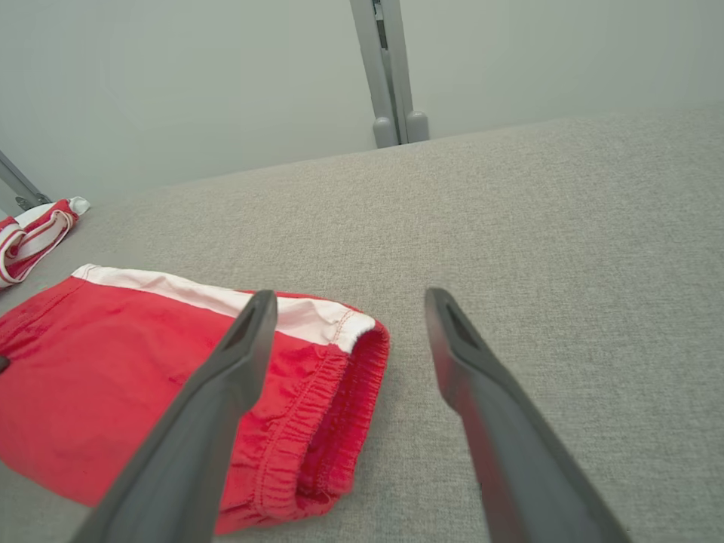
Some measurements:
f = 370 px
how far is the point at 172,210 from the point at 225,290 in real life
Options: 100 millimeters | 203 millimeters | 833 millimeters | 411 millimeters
203 millimeters

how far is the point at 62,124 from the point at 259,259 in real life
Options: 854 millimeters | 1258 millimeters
854 millimeters

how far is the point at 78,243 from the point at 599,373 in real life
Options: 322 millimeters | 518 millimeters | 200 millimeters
518 millimeters

